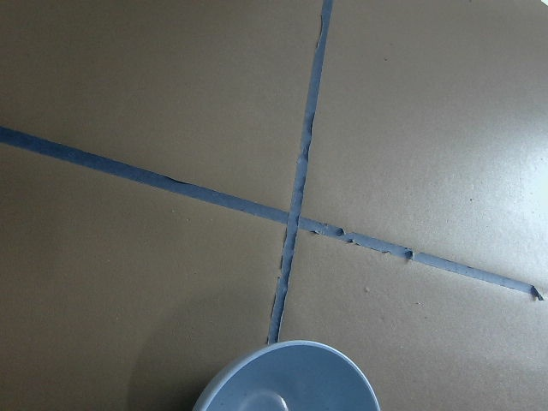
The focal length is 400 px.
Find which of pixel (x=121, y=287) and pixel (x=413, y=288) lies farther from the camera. pixel (x=413, y=288)
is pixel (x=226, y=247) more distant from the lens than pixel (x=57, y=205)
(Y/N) Y
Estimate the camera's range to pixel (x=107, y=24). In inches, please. 11.0
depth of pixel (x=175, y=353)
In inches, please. 10.5
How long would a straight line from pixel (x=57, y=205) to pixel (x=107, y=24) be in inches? 5.2
